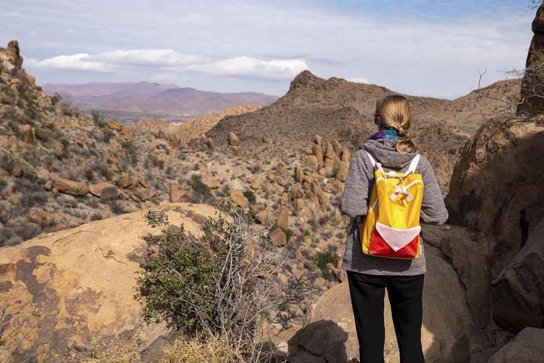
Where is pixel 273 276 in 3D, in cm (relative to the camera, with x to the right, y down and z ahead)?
(2, 92, 474)

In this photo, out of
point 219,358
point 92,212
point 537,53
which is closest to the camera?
point 219,358

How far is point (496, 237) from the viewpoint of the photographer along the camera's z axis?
19.6 ft

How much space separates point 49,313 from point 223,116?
4491 centimetres

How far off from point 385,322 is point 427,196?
2.58 m

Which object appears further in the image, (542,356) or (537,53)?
(537,53)

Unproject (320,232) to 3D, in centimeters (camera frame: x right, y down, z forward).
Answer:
(180, 190, 1823)

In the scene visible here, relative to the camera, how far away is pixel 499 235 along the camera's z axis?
590 centimetres

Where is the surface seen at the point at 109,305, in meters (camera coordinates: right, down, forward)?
(-1.46, 1.12, 4.39)

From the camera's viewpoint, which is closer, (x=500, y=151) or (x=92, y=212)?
(x=500, y=151)

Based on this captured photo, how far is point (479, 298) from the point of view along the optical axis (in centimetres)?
551

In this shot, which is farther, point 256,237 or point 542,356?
point 256,237

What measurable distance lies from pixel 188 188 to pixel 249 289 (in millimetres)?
14781

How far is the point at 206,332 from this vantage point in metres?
4.37

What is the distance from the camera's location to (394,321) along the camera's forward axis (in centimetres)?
307

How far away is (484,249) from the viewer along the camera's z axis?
5983 mm

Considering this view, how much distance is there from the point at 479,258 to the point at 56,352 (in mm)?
4650

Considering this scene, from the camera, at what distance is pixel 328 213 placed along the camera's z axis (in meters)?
19.5

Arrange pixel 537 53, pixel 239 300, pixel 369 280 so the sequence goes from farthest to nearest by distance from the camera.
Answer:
pixel 537 53
pixel 239 300
pixel 369 280

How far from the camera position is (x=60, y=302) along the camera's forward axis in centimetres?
436

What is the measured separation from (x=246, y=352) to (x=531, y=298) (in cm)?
273

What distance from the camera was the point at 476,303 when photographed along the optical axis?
215 inches

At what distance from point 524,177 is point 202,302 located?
4.02 meters
